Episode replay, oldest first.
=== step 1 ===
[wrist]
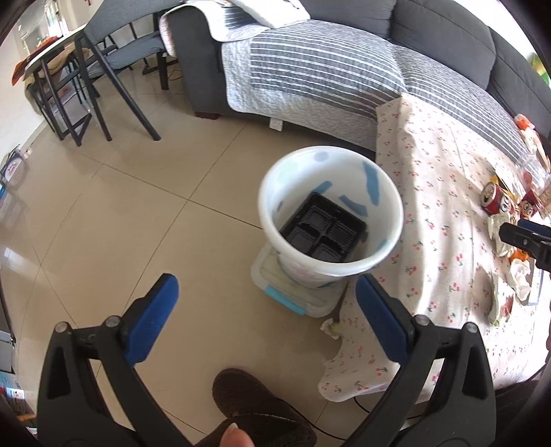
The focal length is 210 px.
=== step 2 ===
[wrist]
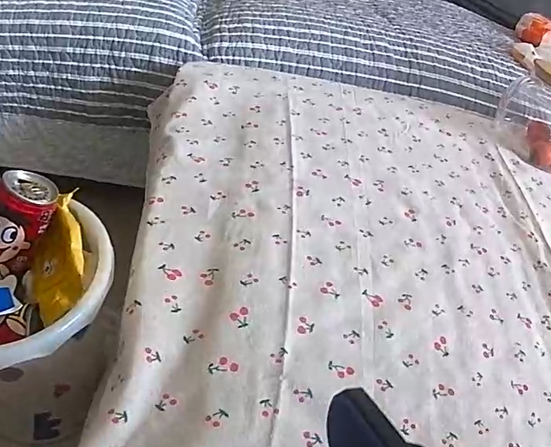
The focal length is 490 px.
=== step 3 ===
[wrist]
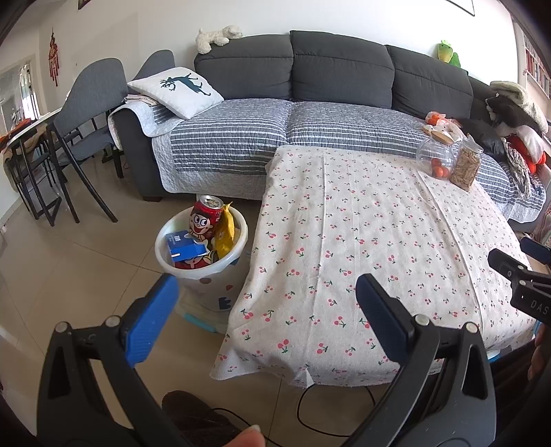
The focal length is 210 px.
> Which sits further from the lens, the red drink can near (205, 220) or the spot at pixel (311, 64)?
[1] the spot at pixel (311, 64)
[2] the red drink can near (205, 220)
[1]
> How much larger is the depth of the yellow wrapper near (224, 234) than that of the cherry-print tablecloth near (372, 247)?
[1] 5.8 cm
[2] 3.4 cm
[1]
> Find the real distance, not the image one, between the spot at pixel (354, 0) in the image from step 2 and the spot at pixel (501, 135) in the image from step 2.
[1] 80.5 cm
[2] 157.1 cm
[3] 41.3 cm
[3]
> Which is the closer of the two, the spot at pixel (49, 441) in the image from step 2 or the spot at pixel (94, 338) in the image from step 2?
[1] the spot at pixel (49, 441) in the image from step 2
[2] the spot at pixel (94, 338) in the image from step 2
[2]
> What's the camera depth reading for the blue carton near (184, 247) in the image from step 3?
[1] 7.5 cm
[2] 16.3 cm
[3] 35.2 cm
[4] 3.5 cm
[3]
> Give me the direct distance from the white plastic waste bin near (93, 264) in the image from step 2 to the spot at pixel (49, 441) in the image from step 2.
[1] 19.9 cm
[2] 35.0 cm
[1]
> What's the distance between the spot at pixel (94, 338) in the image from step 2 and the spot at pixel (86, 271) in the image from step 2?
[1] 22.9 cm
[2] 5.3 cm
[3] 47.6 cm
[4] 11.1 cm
[2]
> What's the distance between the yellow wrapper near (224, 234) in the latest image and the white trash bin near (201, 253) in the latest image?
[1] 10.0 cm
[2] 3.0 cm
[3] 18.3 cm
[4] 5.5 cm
[4]
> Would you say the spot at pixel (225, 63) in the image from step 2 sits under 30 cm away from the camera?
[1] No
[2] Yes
[1]
